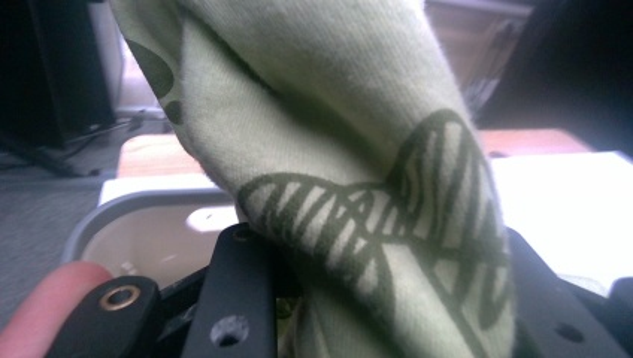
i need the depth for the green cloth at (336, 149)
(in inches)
approx. 2.6 inches
